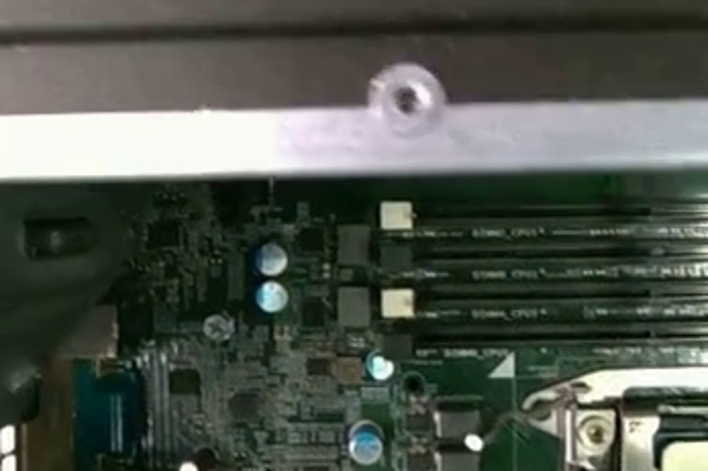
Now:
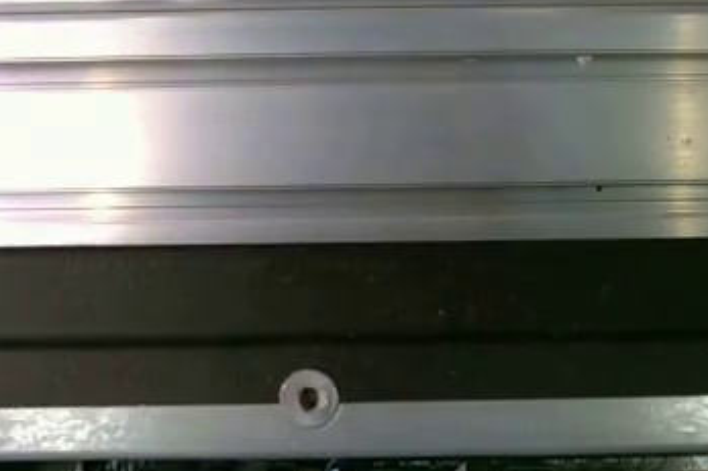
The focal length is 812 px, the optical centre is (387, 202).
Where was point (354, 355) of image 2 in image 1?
[463, 47]
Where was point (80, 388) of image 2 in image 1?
[134, 90]
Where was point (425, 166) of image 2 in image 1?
hidden
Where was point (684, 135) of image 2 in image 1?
out of view
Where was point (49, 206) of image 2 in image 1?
hidden
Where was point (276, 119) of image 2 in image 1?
out of view
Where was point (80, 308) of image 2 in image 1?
out of view
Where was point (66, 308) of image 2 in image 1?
out of view
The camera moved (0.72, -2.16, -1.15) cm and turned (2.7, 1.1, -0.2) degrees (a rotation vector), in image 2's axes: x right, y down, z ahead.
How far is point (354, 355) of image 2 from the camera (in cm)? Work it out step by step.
Same point in image 1: (463, 47)
Lens distortion: small
Without the rotation = (463, 47) rotated by (-2.7, -1.1, 0.2) degrees = (447, 87)
Shift in y = 87 - 355 = -268 px
Pixels from centre = 87 - 202 = -115 px
Depth = (focal length · move down - pixels from centre · move ahead) / shift = (812 · (-2.16) - (-115) · (-1.15)) / (-268) = (-1753.92 - 132.25) / (-268) = -1886.17 / (-268) = 7.0 cm
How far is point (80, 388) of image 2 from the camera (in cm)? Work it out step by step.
Same point in image 1: (134, 90)
Lens distortion: small
Without the rotation = (134, 90) rotated by (-2.7, -1.1, 0.2) degrees = (119, 127)
Shift in y = 127 - 388 = -261 px
Pixels from centre = 127 - 202 = -75 px
Depth = (focal length · move down - pixels from centre · move ahead) / shift = (812 · (-2.16) - (-75) · (-1.15)) / (-261) = (-1753.92 - 86.25) / (-261) = -1840.17 / (-261) = 7.1 cm
